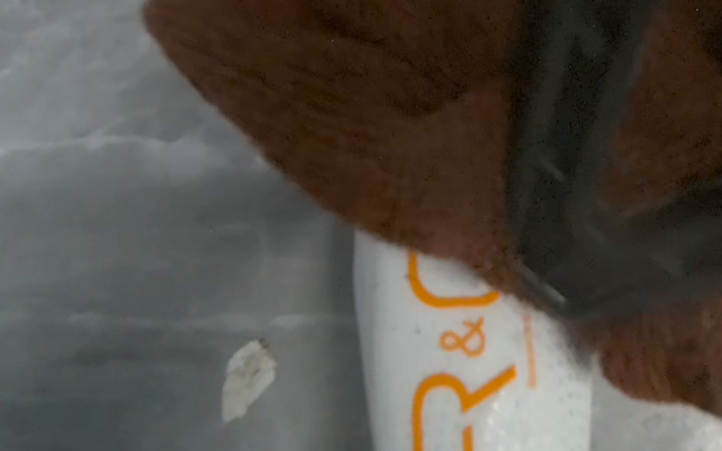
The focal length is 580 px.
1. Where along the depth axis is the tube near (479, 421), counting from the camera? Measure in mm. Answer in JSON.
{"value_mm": 81}
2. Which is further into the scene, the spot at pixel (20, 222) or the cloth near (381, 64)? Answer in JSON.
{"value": "spot at pixel (20, 222)"}
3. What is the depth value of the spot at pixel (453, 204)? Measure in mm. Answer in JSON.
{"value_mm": 78}
